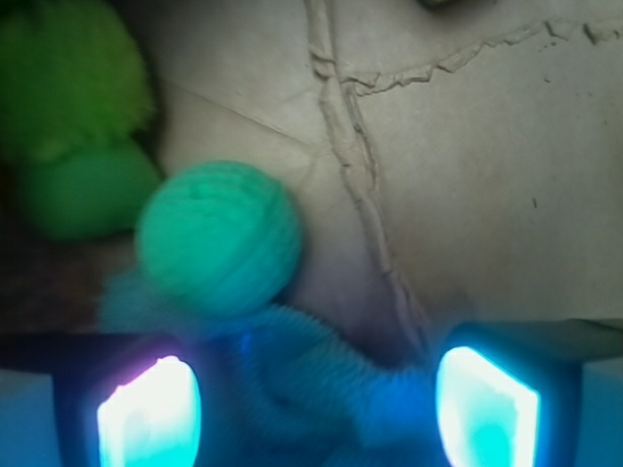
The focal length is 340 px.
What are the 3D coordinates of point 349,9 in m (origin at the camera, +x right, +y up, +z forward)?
(0.012, 0.072, 0.106)

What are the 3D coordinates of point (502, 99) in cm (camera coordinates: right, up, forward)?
(6.4, 4.5, 11.1)

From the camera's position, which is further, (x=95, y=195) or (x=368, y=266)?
(x=368, y=266)

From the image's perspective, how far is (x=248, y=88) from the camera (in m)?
0.112

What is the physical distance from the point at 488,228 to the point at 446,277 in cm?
2.3

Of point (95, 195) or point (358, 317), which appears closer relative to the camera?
point (95, 195)

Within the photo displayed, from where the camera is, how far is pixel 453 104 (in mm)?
112

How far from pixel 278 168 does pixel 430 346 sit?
0.279 feet

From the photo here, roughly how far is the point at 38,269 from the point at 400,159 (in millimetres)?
125

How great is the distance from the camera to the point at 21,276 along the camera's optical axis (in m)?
0.097

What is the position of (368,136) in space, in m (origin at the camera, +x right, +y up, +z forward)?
(0.019, 0.033, 0.114)

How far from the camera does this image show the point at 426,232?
0.393ft

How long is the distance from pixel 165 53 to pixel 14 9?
45mm

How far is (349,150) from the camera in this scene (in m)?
0.116

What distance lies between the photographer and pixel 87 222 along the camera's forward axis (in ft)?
0.303

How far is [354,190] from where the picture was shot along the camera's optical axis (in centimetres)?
11.8

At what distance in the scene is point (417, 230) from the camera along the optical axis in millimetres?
120

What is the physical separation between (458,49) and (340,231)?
7.2 centimetres

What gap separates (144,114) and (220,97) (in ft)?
0.086

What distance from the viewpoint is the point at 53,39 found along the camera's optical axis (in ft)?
0.260
